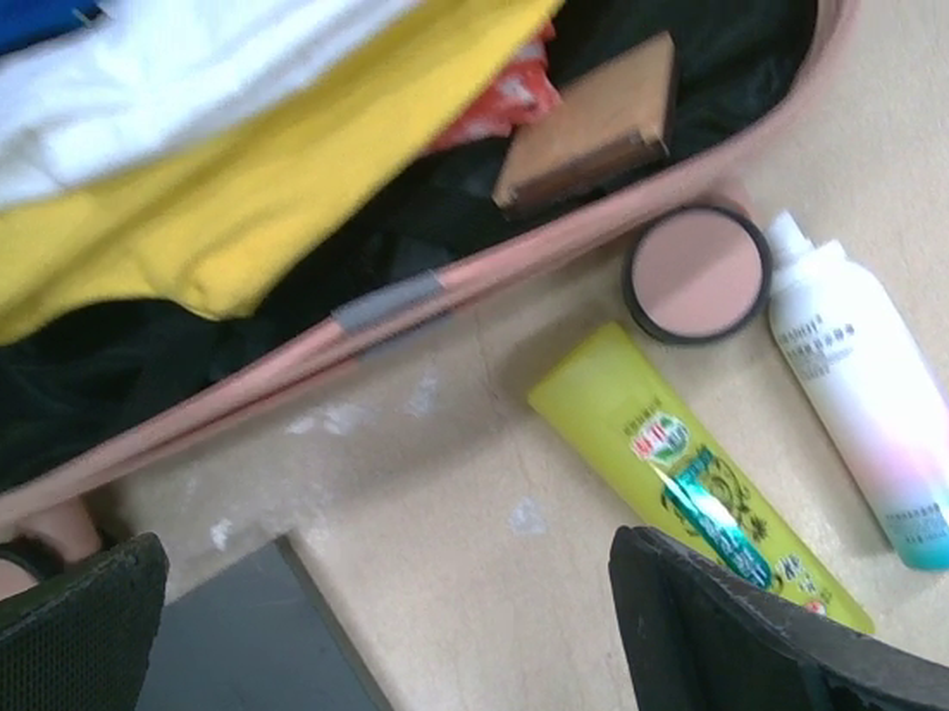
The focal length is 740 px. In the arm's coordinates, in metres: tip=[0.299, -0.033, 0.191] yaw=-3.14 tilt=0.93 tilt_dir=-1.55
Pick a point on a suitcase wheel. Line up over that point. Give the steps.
Suitcase wheel: pixel (694, 272)
Going straight down, the gripper lands at: (426, 512)
Gap right in the picture ≈ 0.101 m
Gap up in the picture ≈ 0.092 m
Picture right, in the arm's axes = (cos(yaw), sin(yaw)) = (cos(-3.14), sin(-3.14)) = (-1.000, -0.002)
Picture up, in the arm's axes = (-sin(yaw), cos(yaw)) = (0.002, -1.000)
Move = gap right · picture right + gap up · picture up = 0.101 · (-1.000, -0.002) + 0.092 · (0.002, -1.000) = (-0.101, -0.092) m
New position = tip + move = (0.299, -0.033) + (-0.101, -0.092) = (0.198, -0.125) m
Distance to move = √((-0.101)² + (-0.092)²) = 0.137 m
Lined up before the move (within 0.02 m)? 0.137 ≥ 0.02, so no
